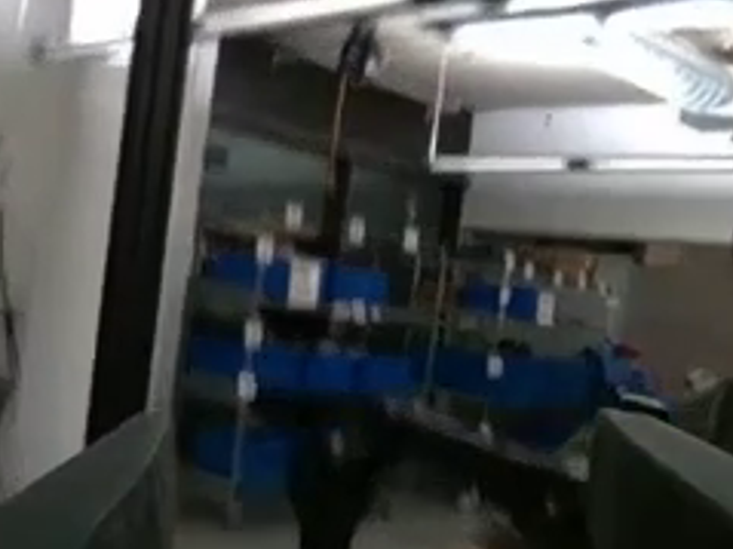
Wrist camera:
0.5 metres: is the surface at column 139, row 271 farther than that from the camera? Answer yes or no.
yes
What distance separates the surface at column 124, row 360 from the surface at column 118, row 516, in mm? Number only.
664
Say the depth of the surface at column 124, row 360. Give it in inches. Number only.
28.4
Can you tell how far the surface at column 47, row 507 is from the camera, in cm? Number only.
7.6
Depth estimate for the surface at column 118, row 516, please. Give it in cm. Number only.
7.9
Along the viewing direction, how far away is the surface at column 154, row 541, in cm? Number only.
9.1
